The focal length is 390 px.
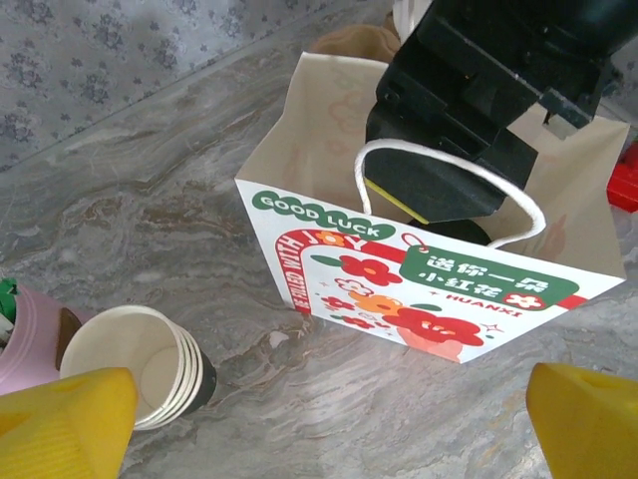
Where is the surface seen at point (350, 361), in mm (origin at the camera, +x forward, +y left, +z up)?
(436, -30, -135)

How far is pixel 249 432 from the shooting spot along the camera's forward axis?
407mm

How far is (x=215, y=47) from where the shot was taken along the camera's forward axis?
63.4 centimetres

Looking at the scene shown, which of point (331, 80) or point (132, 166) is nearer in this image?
point (331, 80)

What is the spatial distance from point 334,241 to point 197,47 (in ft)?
1.678

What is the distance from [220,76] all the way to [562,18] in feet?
1.921

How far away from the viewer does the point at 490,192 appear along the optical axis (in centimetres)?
14.6

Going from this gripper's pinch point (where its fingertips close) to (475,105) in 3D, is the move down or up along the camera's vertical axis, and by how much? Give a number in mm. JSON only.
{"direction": "up", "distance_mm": 80}

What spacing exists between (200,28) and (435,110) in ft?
1.921

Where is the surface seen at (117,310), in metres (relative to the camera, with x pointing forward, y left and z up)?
(0.299, 0.159, -0.054)

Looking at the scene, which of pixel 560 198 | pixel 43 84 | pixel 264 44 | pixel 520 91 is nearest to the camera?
pixel 520 91

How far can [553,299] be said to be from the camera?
0.231 m

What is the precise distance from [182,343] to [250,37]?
1.825 feet

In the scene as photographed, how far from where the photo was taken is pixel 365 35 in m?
0.458

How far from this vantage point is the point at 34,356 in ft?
1.047

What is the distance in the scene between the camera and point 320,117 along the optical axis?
31.5 cm

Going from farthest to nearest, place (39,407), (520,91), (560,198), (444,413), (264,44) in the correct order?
(264,44)
(444,413)
(560,198)
(520,91)
(39,407)

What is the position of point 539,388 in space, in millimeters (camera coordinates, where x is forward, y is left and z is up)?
(88, -49, -34)

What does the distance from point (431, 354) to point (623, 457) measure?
391 mm

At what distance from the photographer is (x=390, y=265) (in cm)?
26.5

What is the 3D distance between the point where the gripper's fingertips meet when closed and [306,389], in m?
0.355

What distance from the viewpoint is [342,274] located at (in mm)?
308

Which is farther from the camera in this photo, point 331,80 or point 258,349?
point 258,349

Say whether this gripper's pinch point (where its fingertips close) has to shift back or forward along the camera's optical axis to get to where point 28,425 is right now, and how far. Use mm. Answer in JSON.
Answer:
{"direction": "back", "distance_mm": 28}

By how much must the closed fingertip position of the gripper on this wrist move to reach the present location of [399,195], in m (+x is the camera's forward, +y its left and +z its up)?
(0.077, -0.031, 0.054)

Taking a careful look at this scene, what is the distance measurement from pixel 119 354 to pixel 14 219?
0.320 meters

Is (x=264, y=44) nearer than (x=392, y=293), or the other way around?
(x=392, y=293)
